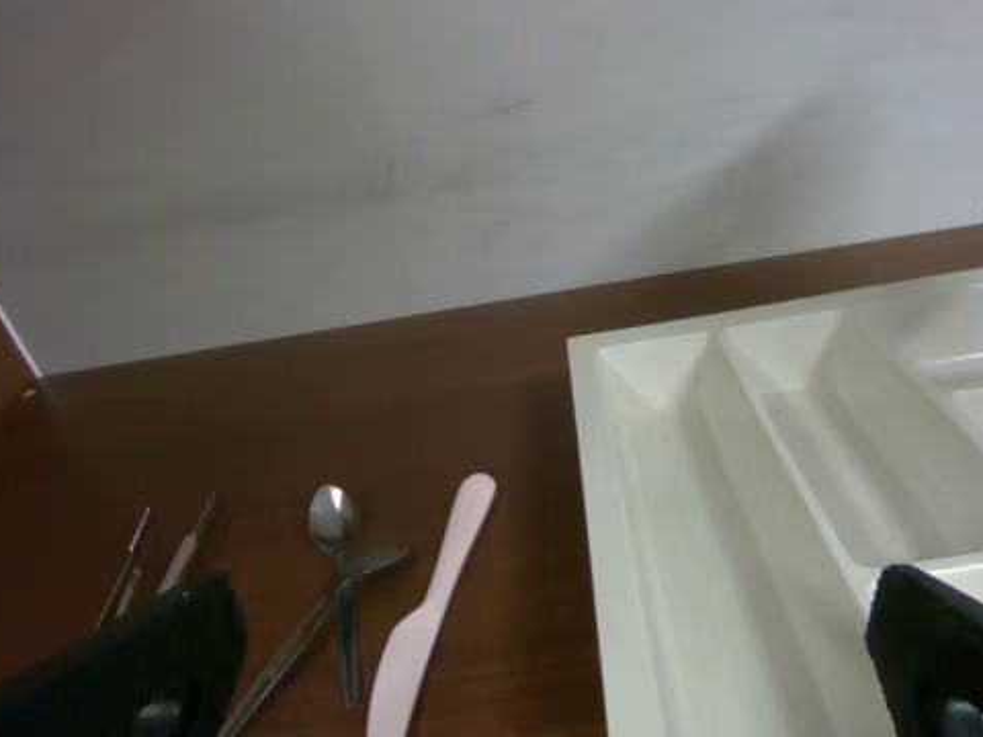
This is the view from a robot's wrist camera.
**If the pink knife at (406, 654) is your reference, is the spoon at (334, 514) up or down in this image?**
Up.

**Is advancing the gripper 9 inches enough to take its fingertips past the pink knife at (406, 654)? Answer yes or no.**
Yes.

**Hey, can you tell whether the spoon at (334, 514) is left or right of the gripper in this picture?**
Left.

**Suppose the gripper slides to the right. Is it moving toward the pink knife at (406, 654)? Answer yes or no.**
No.

